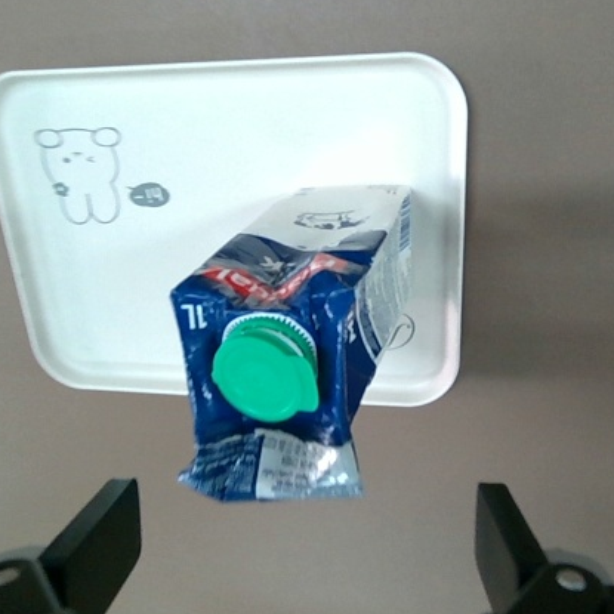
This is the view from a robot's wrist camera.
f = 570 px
The green cap at (x=267, y=361) is roughly 3.2 centimeters across.
In camera coordinates, the tray at (x=129, y=169) has a depth of 36.3 centimeters.
